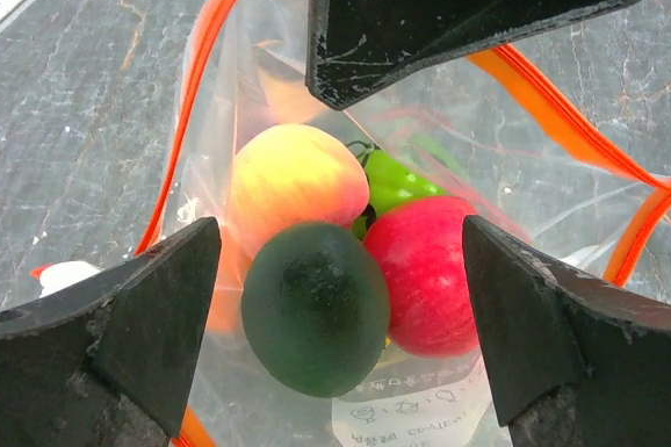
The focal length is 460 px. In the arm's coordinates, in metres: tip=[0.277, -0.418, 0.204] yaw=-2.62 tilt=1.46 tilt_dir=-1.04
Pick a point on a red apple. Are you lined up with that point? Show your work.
Red apple: at (415, 243)
Going straight down, the gripper lands at: (344, 253)
Offset right in the picture ≈ 0.029 m
Offset up in the picture ≈ 0.019 m
Picture right, in the arm's axes = (cos(yaw), sin(yaw)) = (cos(-2.62), sin(-2.62)) = (-0.867, -0.498)
Picture up, in the arm's axes = (-sin(yaw), cos(yaw)) = (0.498, -0.867)
Move = offset right × picture right + offset up × picture up = 0.029 × (-0.867, -0.498) + 0.019 × (0.498, -0.867) = (-0.016, -0.031) m
Target = tip + move = (0.277, -0.418) + (-0.016, -0.031) = (0.261, -0.449) m
Length of the move = √((-0.016)² + (-0.031)²) = 0.035 m
Lined up (within 0.02 m)? 0.035 ≥ 0.02, so no
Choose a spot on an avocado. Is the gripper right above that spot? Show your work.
Avocado: at (314, 301)
Going straight down, the gripper lands at: (344, 253)
Offset right in the picture ≈ -0.010 m
Offset up in the picture ≈ -0.018 m
Picture right, in the arm's axes = (cos(yaw), sin(yaw)) = (cos(-2.62), sin(-2.62)) = (-0.867, -0.498)
Picture up, in the arm's axes = (-sin(yaw), cos(yaw)) = (0.498, -0.867)
Move = offset right × picture right + offset up × picture up = -0.010 × (-0.867, -0.498) + (-0.018) × (0.498, -0.867) = (0.000, 0.021) m
Target = tip + move = (0.277, -0.418) + (0.000, 0.021) = (0.277, -0.397) m
Length of the move = √(0.000² + 0.021²) = 0.021 m
Lined up (within 0.02 m)? 0.021 ≥ 0.02, so no
